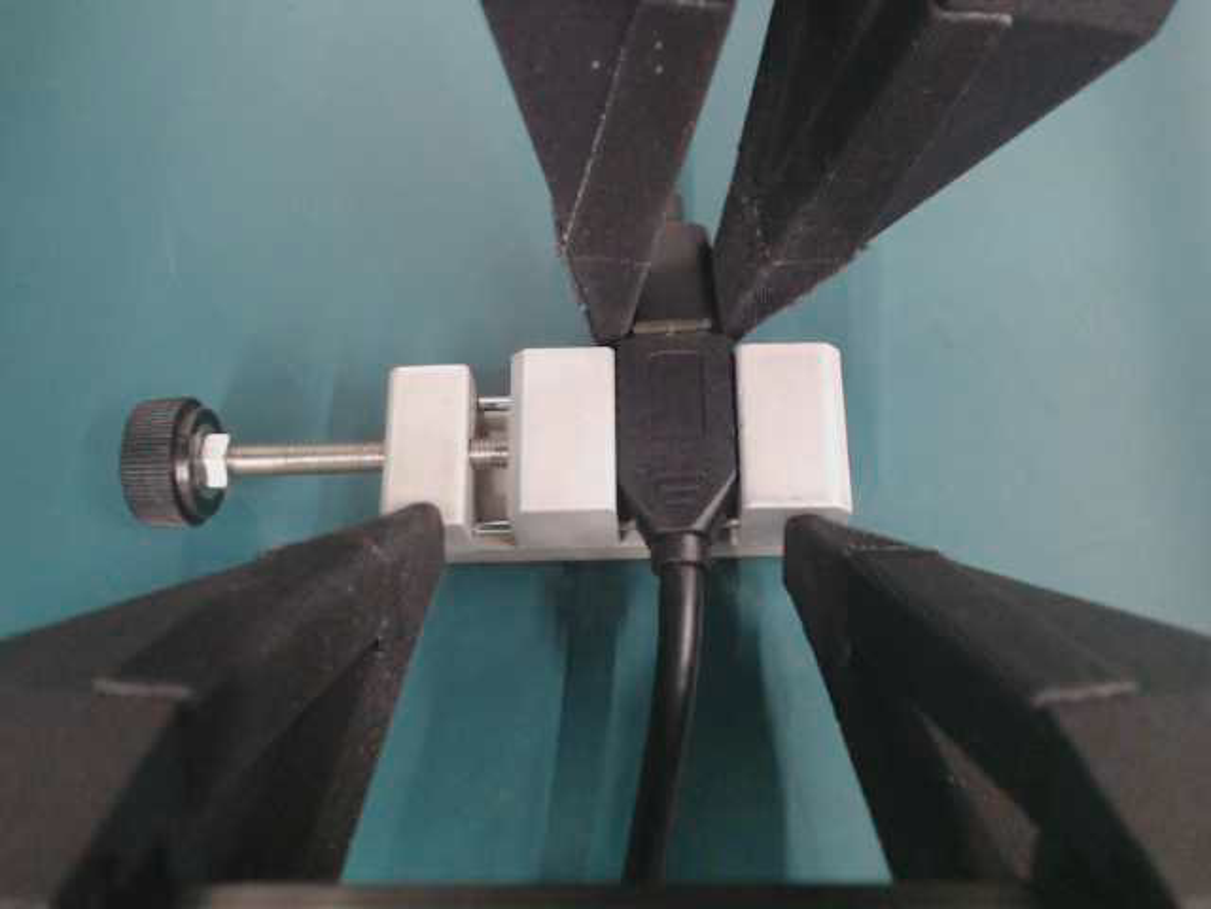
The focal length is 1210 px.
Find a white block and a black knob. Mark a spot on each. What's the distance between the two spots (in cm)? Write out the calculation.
White block: at (561, 417), depth ≈ 16.6 cm
Black knob: at (165, 493), depth ≈ 17.1 cm
Difference in the image plane ≈ 5.7 cm
Depth difference = 17.1 - 16.6 = 0.5 cm
Distance = √(difference in the image plane² + depth difference²) = √(5.7² + 0.5²) = 5.7 cm
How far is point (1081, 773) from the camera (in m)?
0.089
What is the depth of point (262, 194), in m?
0.215
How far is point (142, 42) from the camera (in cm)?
23.0
